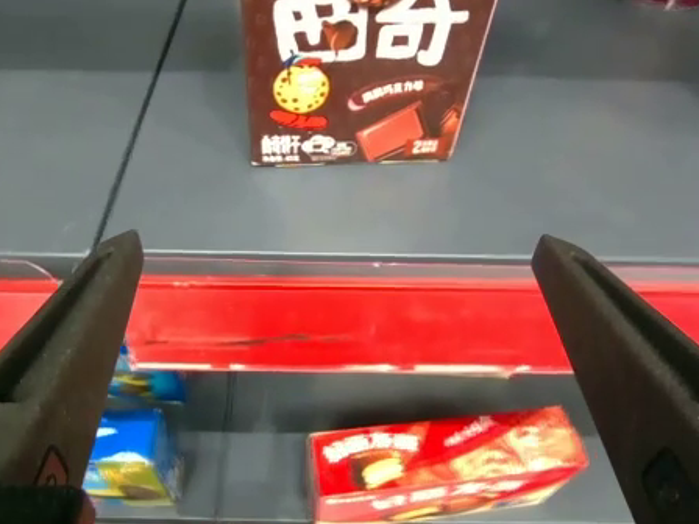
Question: distance from point 269,177 to point 216,414 (meters)?
Answer: 0.44

Question: What's the distance from my viewpoint to point 462,215 (meters)?
Answer: 0.22

Question: Find the depth of point 546,496. Measure in meters.
Answer: 0.54

Question: Please report the distance between the lens and point 269,177. Measure in meters.
Answer: 0.23

Question: how far away is point 237,254 from the camera in this shot
Measure in meters.
Answer: 0.20

Question: the camera and point 150,521 more than 0.2 metres apart?
Answer: Yes.

Question: Does point 216,414 lie beyond 0.4 metres of the camera?
Answer: Yes.

